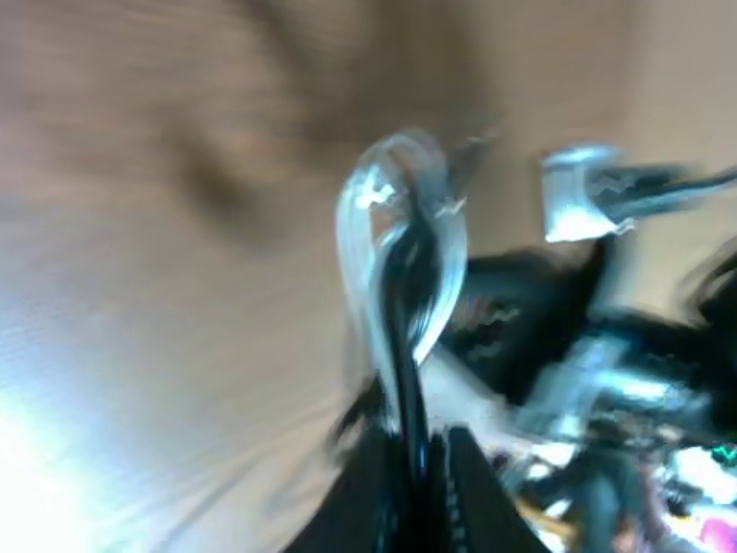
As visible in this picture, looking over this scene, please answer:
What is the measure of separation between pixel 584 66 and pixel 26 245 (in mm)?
620

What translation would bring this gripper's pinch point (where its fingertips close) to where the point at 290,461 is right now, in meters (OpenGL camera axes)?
(-0.065, -0.101, -0.274)

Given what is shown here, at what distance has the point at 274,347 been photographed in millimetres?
336

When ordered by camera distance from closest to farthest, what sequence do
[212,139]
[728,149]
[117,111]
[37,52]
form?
[37,52]
[117,111]
[212,139]
[728,149]

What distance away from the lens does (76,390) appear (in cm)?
25.1

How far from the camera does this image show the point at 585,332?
214 mm

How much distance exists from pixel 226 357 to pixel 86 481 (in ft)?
0.30

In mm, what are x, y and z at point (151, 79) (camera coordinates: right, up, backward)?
(-101, 93, -245)

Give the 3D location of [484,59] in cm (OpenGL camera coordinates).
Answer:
(10.5, 19.7, -44.2)

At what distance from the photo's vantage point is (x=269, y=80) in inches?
11.46

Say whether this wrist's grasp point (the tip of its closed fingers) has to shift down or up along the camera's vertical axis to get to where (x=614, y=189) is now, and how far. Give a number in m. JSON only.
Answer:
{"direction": "up", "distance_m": 0.071}

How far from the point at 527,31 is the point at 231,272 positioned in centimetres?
39.0

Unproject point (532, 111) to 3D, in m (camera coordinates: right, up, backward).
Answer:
(0.179, 0.181, -0.530)

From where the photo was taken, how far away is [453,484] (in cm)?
6.9

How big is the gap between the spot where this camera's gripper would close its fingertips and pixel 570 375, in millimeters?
141

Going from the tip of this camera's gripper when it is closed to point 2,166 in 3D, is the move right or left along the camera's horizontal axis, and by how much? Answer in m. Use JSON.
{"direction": "left", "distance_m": 0.154}

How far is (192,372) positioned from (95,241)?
91 millimetres

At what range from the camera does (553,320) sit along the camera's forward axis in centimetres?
22.1

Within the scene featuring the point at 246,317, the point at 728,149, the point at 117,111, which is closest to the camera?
the point at 117,111

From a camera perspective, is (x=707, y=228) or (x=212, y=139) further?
(x=707, y=228)

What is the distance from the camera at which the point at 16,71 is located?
0.689 feet

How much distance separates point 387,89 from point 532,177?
269mm

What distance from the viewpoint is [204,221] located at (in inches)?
11.05

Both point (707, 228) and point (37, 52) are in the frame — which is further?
point (707, 228)

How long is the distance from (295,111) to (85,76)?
0.11 metres

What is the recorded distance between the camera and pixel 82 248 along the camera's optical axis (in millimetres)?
240

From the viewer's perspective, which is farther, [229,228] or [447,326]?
[229,228]
